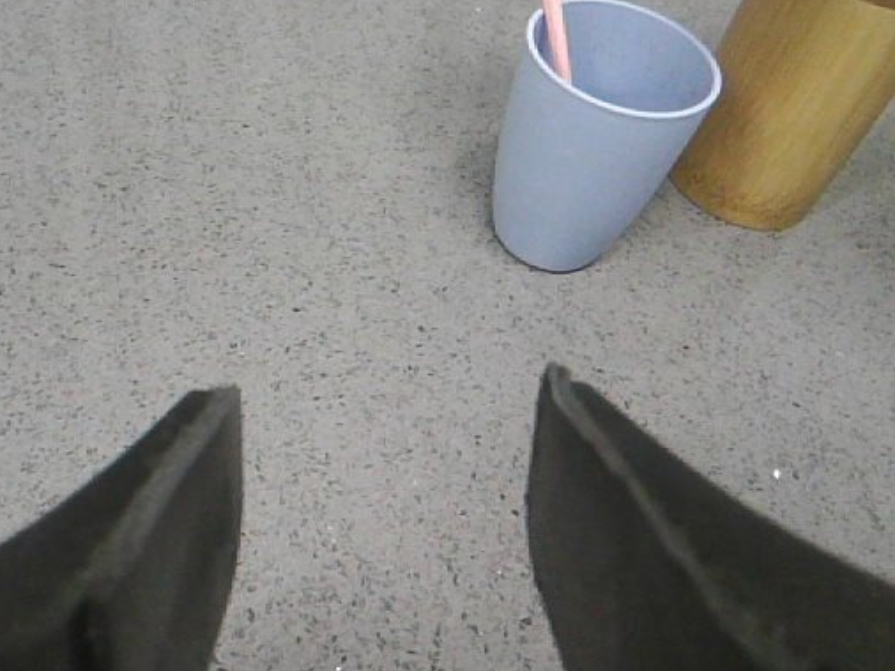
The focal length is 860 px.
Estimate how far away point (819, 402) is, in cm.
37.4
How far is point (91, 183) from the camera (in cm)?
39.5
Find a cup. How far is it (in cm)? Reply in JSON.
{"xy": [589, 138], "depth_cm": 32.9}
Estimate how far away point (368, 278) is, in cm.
38.1
